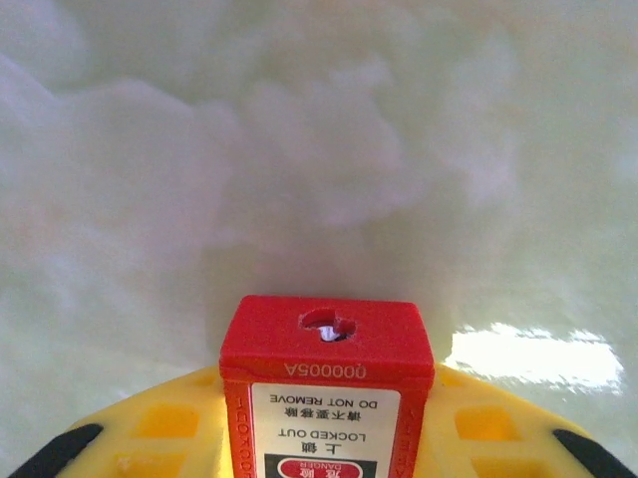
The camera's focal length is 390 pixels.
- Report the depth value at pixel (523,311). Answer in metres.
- I'd estimate 0.091 m.
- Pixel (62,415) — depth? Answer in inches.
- Close to 4.2 in.
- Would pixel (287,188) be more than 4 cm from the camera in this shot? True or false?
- True
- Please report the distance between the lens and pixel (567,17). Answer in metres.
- Roughly 0.069 m.
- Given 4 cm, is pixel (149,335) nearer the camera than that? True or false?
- False
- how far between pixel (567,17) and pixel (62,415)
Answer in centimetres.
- 15.1 cm or so.
